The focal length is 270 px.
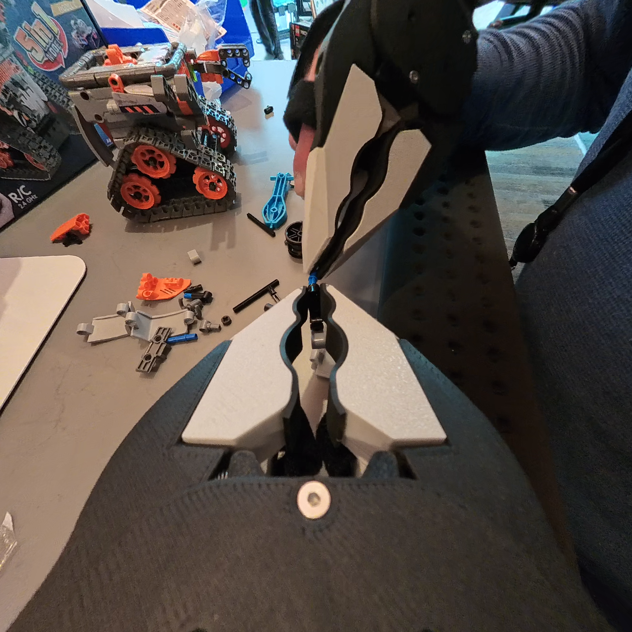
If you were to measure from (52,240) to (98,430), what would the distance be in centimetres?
23.7

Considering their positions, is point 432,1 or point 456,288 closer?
point 432,1

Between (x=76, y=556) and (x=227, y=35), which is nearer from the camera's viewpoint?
(x=76, y=556)

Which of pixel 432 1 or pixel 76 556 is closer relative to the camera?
pixel 76 556

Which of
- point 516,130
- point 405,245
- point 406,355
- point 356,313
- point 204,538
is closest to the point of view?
point 204,538

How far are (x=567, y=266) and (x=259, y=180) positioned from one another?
31.4 cm

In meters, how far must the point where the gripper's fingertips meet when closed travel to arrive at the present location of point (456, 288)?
0.12

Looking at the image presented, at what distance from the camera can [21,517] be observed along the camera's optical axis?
0.508 feet

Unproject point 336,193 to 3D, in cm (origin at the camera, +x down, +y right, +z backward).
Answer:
(-6.5, 1.1, -14.2)

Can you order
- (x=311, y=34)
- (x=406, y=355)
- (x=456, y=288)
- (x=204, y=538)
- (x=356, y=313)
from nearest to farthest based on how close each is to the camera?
1. (x=204, y=538)
2. (x=406, y=355)
3. (x=356, y=313)
4. (x=311, y=34)
5. (x=456, y=288)

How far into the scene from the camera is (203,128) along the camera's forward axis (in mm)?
324

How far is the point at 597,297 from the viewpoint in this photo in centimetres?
14.4

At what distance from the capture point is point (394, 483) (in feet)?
0.17

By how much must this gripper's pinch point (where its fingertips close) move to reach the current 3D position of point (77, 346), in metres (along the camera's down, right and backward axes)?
(0.040, -0.195, -0.065)

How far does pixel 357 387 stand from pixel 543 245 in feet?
0.71

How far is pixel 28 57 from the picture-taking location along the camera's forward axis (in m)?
0.29

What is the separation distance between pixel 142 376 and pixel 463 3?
300 millimetres

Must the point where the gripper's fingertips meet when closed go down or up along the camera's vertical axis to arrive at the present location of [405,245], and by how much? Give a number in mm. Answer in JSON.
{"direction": "up", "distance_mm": 45}

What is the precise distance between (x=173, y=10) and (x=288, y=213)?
1.727 feet

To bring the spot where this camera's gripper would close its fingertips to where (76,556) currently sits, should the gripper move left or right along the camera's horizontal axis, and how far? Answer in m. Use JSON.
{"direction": "left", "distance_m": 0.041}

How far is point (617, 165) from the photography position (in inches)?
6.11

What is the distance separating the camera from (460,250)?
0.22 m

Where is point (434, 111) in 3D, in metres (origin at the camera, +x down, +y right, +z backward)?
(-0.115, 0.067, -0.149)

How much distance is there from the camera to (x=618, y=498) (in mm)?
137

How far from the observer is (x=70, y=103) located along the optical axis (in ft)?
1.10

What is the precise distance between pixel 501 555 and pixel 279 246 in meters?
0.26

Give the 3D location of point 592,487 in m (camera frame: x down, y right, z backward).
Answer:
(0.094, 0.151, -0.145)
